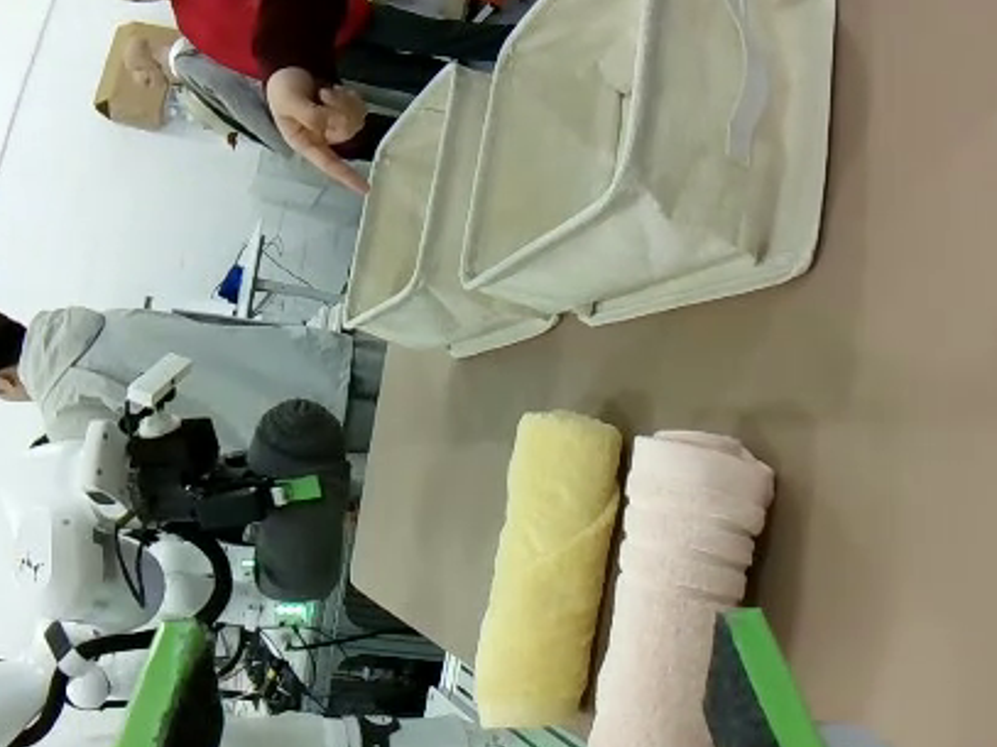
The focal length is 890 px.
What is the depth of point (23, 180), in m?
4.441
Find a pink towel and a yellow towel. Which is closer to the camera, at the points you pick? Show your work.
Pink towel: at (699, 491), depth: about 44.8 cm
Yellow towel: at (562, 503), depth: about 59.5 cm
Compare the depths: 44.8 < 59.5
Closer to the camera: pink towel
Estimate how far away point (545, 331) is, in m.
0.804
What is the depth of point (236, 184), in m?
4.944
